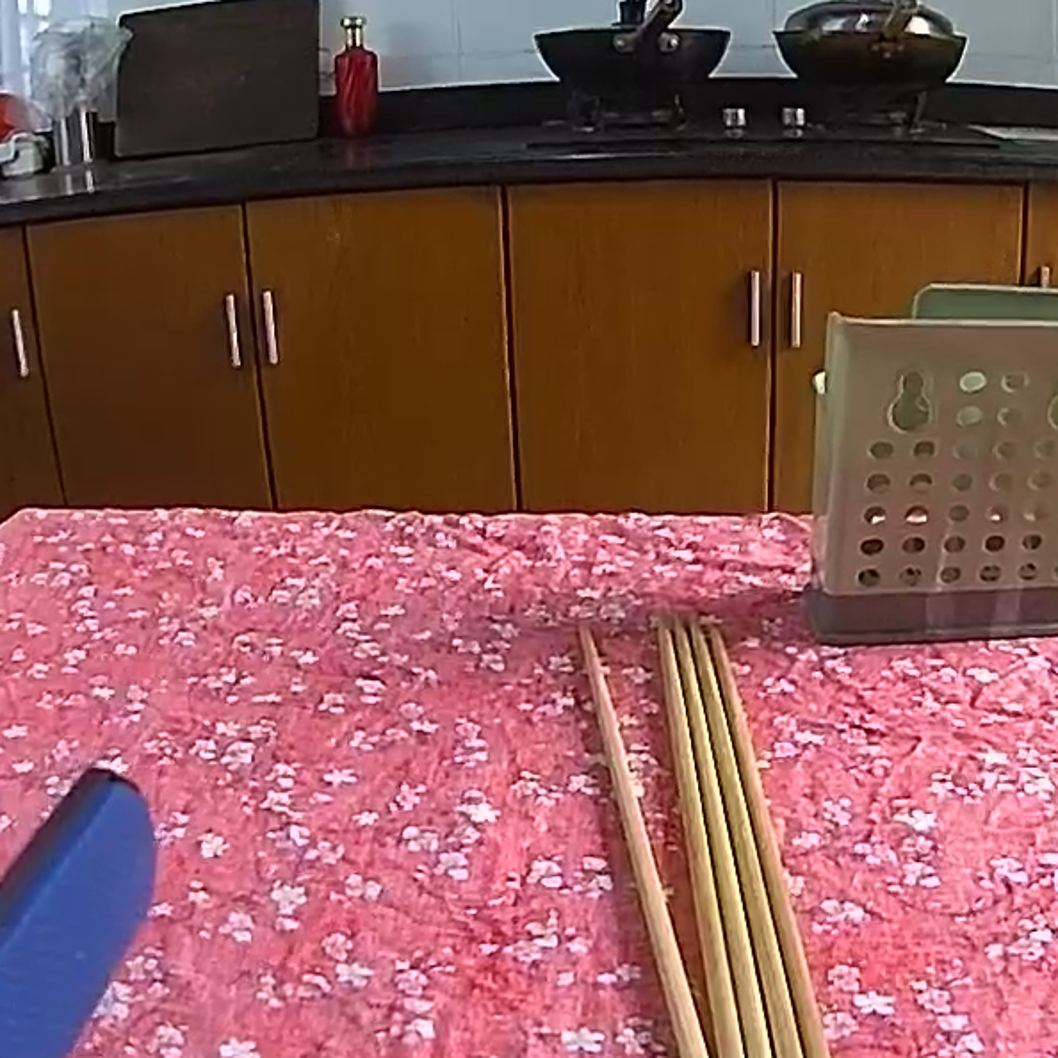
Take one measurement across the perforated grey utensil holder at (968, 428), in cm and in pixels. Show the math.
Real span ≈ 15.4 cm
Edge pixels: (967, 636), (981, 285)
Apparent span = sqrt((981 - 967)^2 + (636 - 285)^2) = 351 px
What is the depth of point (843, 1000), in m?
0.269
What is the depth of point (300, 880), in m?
0.318
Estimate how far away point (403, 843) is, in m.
0.338
